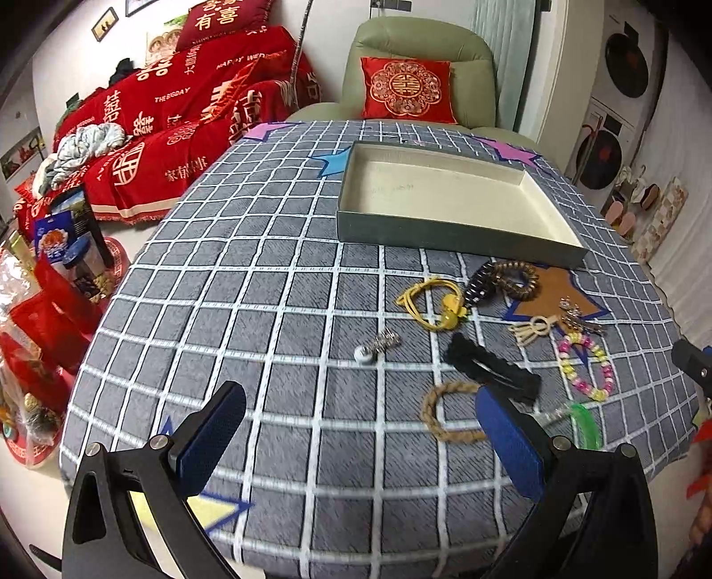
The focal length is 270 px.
> I'd like the distance from the camera to the open shallow tray near column 445, row 234. Answer in centimeters. Answer in JSON.
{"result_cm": 24.1}
> I'd like the distance from the camera to the checked tablecloth near column 266, row 312. Answer in centimeters. Answer in JSON.
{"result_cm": 20.7}
> I'd like the distance from the camera to the red cushion near column 407, row 91. Answer in centimeters. Answer in JSON.
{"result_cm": 89.3}
> I'd like the distance from the camera to the black hair clip near column 491, row 367. Answer in centimeters. Answer in JSON.
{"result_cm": 18.0}
